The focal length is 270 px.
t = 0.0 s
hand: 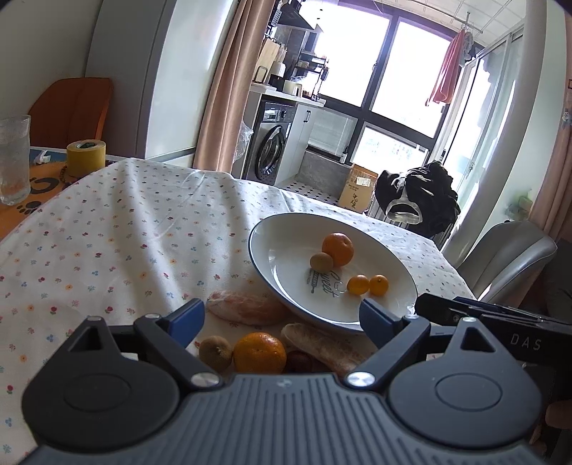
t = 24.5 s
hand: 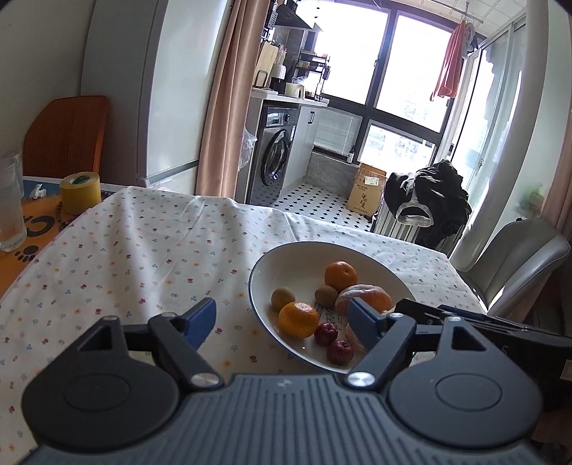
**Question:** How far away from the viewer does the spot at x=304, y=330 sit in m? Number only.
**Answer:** 0.249

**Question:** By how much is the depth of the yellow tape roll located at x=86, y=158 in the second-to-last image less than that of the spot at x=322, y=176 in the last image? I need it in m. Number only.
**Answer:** 2.452

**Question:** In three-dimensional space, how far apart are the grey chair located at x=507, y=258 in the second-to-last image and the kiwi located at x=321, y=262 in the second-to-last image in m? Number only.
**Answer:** 1.060

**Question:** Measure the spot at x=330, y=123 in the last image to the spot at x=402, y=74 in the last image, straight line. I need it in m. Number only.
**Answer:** 0.963

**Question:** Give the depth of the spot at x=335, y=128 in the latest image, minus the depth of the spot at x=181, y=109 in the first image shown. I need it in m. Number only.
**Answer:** 1.739

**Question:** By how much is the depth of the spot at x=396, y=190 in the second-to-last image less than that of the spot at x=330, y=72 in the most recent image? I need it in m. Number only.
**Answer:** 1.248

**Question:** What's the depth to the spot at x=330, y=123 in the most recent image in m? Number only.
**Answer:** 2.652

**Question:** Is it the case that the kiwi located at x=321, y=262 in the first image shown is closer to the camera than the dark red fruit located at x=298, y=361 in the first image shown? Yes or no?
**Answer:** No.

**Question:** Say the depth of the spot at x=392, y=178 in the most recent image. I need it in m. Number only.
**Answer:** 1.146

